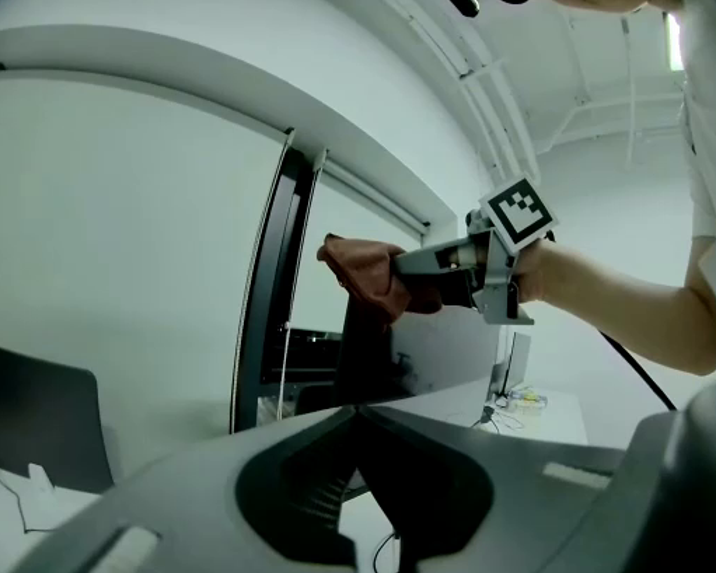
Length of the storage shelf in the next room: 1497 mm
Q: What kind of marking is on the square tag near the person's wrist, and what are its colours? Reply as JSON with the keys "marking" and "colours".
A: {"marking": "blocky fiducial marker pattern", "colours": ["black", "white"]}
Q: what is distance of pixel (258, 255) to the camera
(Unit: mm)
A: 625
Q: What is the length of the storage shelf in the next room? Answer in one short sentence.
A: The storage shelf in the next room is 1497 mm long.
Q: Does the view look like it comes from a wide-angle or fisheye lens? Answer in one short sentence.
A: Yes, straight edges look strongly curved, as they would through a wide-angle or fisheye lens.
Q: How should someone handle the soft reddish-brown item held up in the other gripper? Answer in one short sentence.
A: Keep a firm but gentle grip on it so that it doesn't slip or get pinched out of shape.
